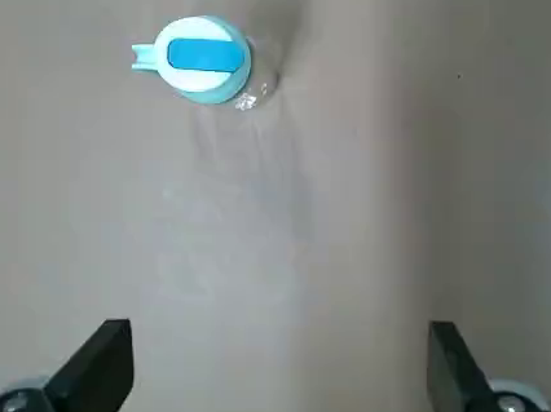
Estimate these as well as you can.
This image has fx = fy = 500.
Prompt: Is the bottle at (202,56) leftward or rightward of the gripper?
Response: I'm going with left.

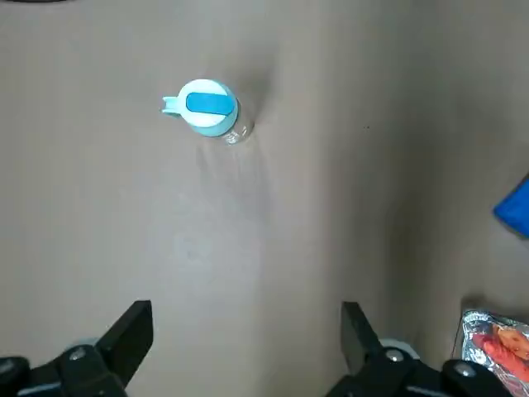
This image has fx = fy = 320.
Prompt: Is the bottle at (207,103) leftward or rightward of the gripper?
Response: I'm going with left.

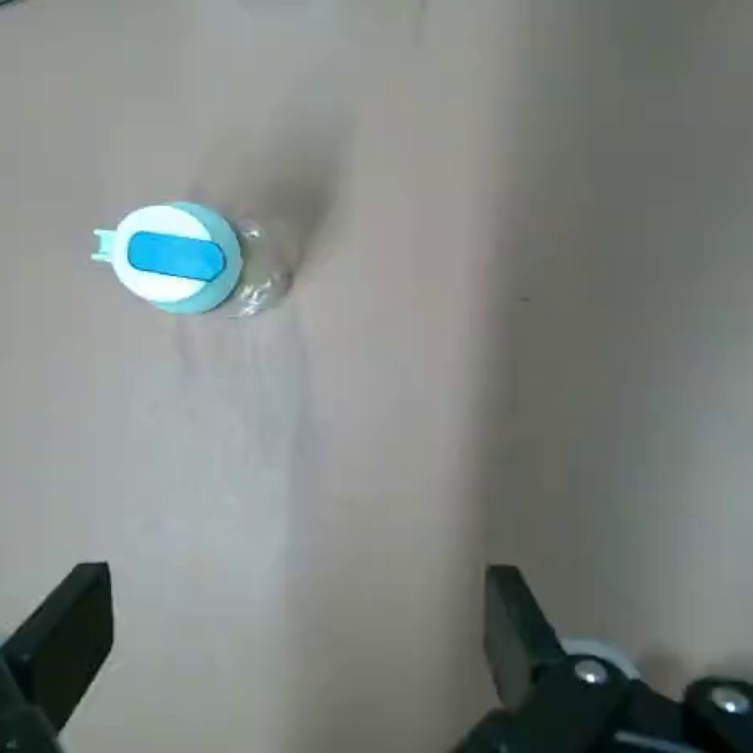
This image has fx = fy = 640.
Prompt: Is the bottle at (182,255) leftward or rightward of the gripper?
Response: I'm going with left.

